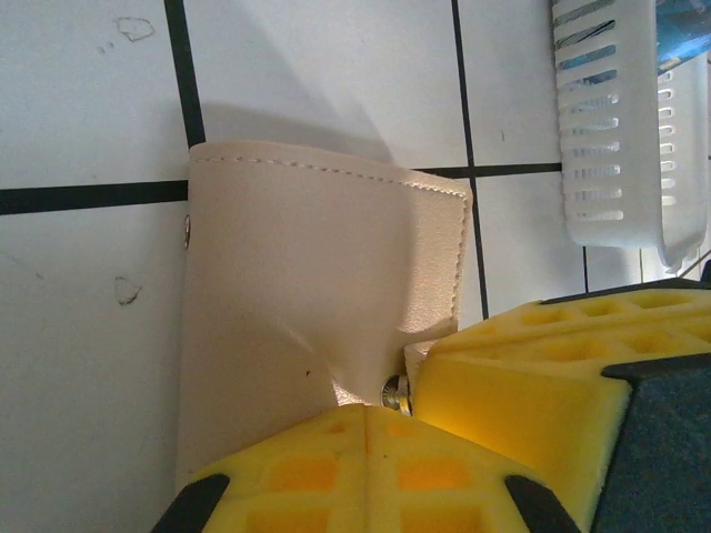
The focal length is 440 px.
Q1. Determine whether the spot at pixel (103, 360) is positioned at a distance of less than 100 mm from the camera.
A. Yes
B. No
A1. A. Yes

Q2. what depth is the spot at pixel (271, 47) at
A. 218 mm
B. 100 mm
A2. B. 100 mm

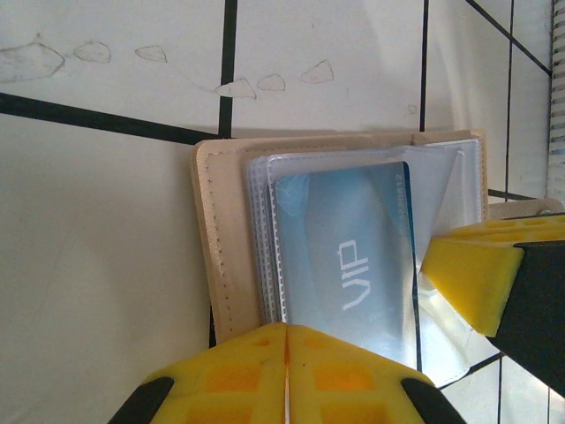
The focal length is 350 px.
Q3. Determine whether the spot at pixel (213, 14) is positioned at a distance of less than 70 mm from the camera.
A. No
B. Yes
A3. A. No

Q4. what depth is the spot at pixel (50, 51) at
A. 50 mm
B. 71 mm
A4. B. 71 mm

